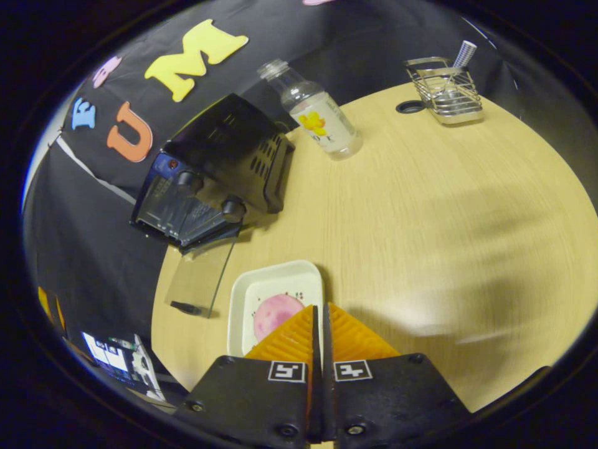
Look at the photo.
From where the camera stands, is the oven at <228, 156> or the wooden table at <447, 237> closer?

wooden table

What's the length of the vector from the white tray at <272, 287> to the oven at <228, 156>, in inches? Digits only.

8.1

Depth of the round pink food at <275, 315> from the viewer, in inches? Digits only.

8.0

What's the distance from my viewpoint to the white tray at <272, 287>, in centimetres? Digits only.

23.2

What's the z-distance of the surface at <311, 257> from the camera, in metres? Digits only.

0.220

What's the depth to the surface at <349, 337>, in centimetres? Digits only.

9.4

